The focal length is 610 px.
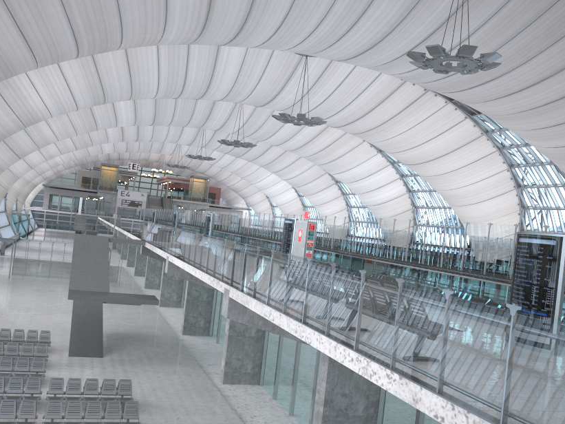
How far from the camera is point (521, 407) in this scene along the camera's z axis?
4978 mm

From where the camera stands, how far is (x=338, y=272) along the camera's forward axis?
8702mm

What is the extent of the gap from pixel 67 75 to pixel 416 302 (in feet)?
133

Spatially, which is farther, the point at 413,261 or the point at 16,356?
the point at 16,356

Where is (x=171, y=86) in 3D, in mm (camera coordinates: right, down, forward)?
(-8624, -9708, 47475)

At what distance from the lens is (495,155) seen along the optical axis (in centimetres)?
5268

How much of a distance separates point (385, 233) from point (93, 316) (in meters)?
16.2

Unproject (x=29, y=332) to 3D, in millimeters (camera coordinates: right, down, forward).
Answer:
(-10993, 5231, 26476)

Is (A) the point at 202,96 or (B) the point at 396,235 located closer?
(B) the point at 396,235

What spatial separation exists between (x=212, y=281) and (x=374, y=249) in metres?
7.03

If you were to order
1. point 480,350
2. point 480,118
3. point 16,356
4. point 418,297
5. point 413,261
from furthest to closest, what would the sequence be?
1. point 480,118
2. point 16,356
3. point 413,261
4. point 418,297
5. point 480,350

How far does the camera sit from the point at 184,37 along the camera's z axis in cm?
3213

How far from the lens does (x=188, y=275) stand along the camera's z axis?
79.3 ft

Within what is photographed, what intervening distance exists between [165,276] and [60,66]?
1603cm

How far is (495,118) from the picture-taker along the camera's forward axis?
42.1m

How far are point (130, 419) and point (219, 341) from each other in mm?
13508

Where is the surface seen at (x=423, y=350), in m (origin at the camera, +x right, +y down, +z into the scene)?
(1.49, 1.46, 6.43)

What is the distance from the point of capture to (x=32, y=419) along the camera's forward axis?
18.0 metres

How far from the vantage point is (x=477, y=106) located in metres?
40.9

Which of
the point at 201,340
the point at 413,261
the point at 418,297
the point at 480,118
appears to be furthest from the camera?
the point at 480,118

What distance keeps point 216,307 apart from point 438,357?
28.6 meters

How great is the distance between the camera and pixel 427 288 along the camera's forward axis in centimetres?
649

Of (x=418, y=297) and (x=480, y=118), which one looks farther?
(x=480, y=118)
